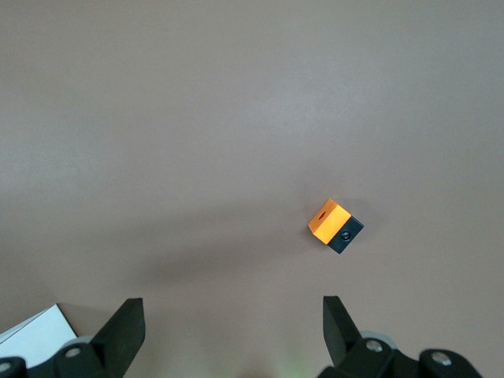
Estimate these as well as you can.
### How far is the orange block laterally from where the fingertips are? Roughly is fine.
Approximately 16 centimetres to the right.

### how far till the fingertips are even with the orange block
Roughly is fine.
That'd be 39 centimetres.

